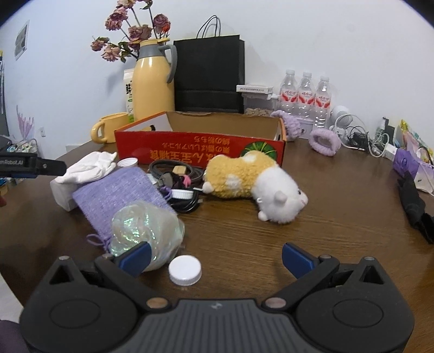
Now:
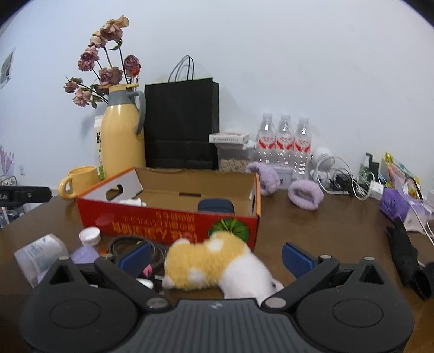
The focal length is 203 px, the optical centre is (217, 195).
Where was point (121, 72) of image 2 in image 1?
[151, 29]
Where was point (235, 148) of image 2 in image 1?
[260, 98]
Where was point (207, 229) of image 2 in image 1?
[240, 152]
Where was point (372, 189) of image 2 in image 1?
[386, 150]
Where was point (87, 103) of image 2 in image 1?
[116, 58]
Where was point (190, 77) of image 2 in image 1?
[217, 34]
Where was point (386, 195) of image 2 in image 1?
[399, 155]
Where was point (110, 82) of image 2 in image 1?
[140, 38]
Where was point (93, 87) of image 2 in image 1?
[121, 44]
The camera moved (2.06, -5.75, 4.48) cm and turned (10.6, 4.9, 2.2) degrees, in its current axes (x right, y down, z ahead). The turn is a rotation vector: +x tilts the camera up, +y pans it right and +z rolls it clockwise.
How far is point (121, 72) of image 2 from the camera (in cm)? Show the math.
Match in image 1: (151, 29)
Lens distortion: too large to triangulate
Estimated depth ≈ 50.4 cm
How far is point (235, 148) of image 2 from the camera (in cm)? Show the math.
Match in image 1: (260, 98)
Lens distortion: too large to triangulate
Estimated depth ≈ 56.5 cm
